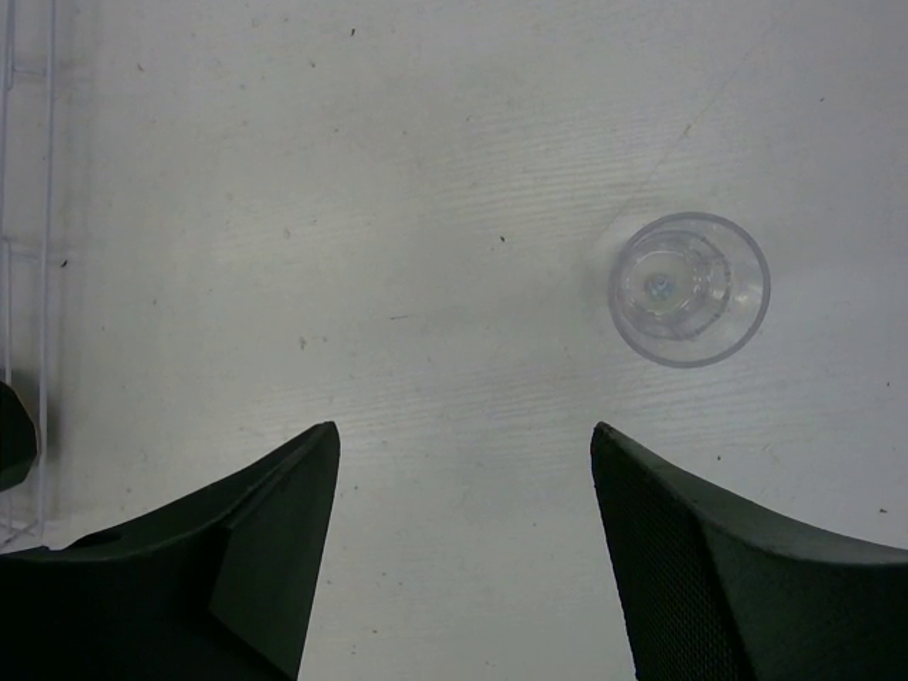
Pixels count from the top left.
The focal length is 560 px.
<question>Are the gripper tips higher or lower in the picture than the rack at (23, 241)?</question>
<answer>lower</answer>
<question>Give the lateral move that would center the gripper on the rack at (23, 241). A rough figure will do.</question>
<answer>11 in left</answer>
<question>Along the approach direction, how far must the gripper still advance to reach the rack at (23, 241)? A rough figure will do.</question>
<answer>roughly 8 in</answer>
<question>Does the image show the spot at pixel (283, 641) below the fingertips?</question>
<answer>yes</answer>
